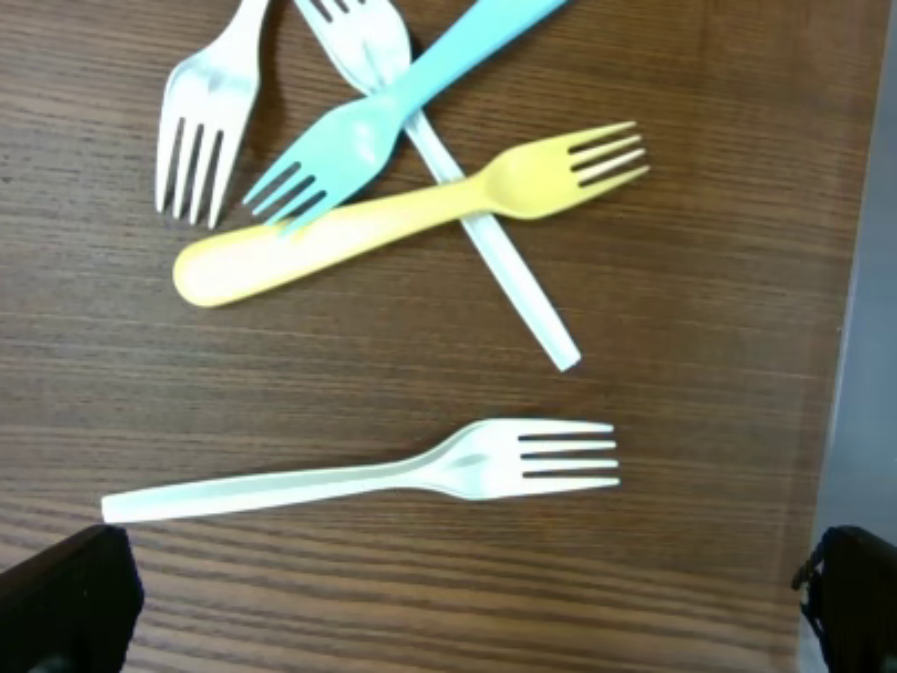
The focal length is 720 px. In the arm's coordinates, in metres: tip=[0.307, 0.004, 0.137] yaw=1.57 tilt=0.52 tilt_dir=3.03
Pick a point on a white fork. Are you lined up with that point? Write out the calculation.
White fork: pixel (477, 468)
Going straight down, the gripper lands at: (452, 435)
Error right in the picture ≈ 0.009 m
Error up in the picture ≈ -0.011 m
Picture right, in the arm's axes = (cos(yaw), sin(yaw)) = (cos(1.57), sin(1.57)) = (0.001, 1.000)
Picture up, in the arm's axes = (-sin(yaw), cos(yaw)) = (-1.000, 0.001)
Move = error right × picture right + error up × picture up = 0.009 × (0.001, 1.000) + (-0.011) × (-1.000, 0.001) = (0.011, 0.009) m
Target = tip + move = (0.307, 0.004) + (0.011, 0.009) = (0.318, 0.013) m
Distance to move = √(0.011² + 0.009²) = 0.014 m
Lined up (within 0.02 m)? 0.014 < 0.02, so yes
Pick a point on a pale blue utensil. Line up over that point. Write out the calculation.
Pale blue utensil: pixel (335, 160)
Going straight down, the gripper lands at: (452, 435)
Error right in the picture ≈ -0.038 m
Error up in the picture ≈ 0.089 m
Picture right, in the arm's axes = (cos(yaw), sin(yaw)) = (cos(1.57), sin(1.57)) = (0.001, 1.000)
Picture up, in the arm's axes = (-sin(yaw), cos(yaw)) = (-1.000, 0.001)
Move = error right × picture right + error up × picture up = -0.038 × (0.001, 1.000) + 0.089 × (-1.000, 0.001) = (-0.089, -0.038) m
Target = tip + move = (0.307, 0.004) + (-0.089, -0.038) = (0.218, -0.034) m
Distance to move = √((-0.089)² + (-0.038)²) = 0.097 m
Lined up already (within 0.02 m)? 0.097 ≥ 0.02, so no
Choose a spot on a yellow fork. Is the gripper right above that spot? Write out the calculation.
Yellow fork: pixel (528, 184)
Going straight down, the gripper lands at: (452, 435)
Error right in the picture ≈ 0.025 m
Error up in the picture ≈ 0.084 m
Picture right, in the arm's axes = (cos(yaw), sin(yaw)) = (cos(1.57), sin(1.57)) = (0.001, 1.000)
Picture up, in the arm's axes = (-sin(yaw), cos(yaw)) = (-1.000, 0.001)
Move = error right × picture right + error up × picture up = 0.025 × (0.001, 1.000) + 0.084 × (-1.000, 0.001) = (-0.084, 0.025) m
Target = tip + move = (0.307, 0.004) + (-0.084, 0.025) = (0.223, 0.029) m
Distance to move = √((-0.084)² + 0.025²) = 0.088 m
Lined up (within 0.02 m)? 0.088 ≥ 0.02, so no
